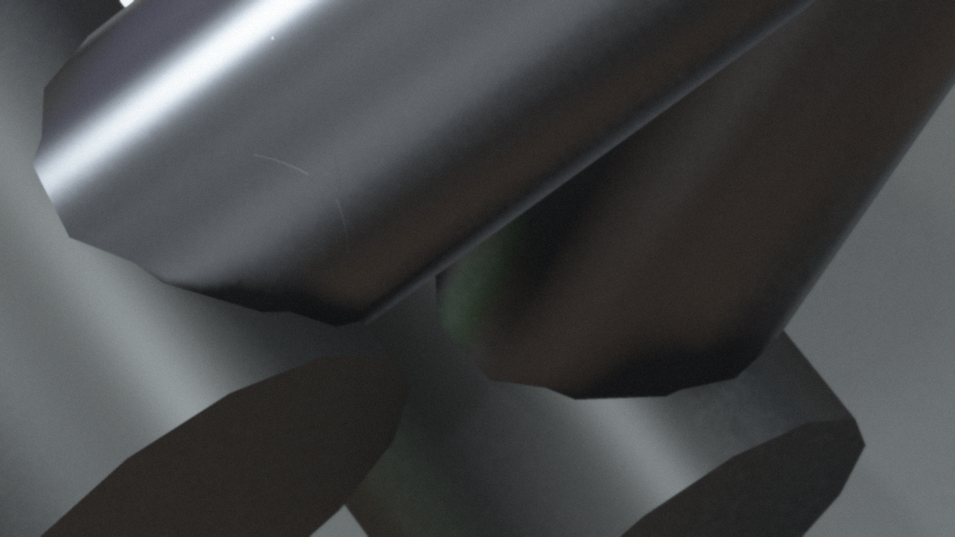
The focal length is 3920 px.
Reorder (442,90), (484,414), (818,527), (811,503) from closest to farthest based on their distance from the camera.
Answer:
(442,90)
(484,414)
(811,503)
(818,527)

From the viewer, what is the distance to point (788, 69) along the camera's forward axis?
692mm

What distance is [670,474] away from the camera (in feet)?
2.475

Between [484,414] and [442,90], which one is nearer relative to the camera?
[442,90]

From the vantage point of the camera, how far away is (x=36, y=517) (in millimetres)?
679

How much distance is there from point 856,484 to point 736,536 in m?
0.165

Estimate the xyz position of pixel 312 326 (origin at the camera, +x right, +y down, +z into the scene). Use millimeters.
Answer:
(-29, 10, 698)

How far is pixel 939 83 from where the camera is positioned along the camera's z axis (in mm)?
707

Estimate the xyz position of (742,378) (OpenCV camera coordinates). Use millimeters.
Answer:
(52, 22, 770)

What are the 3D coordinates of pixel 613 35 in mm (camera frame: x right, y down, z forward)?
(23, -39, 662)

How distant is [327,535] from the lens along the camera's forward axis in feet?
3.020

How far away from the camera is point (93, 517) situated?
2.251 ft

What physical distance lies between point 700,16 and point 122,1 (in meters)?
0.262

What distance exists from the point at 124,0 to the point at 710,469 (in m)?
0.214

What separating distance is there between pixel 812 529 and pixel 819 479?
0.500 ft

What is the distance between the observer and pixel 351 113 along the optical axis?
2.204 ft

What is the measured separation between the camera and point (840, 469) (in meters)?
0.809

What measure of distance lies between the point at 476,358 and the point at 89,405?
0.112 metres

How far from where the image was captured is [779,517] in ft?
2.657

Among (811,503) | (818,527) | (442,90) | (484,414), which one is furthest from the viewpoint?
(818,527)

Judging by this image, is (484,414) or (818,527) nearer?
(484,414)

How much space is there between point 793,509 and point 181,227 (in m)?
0.181
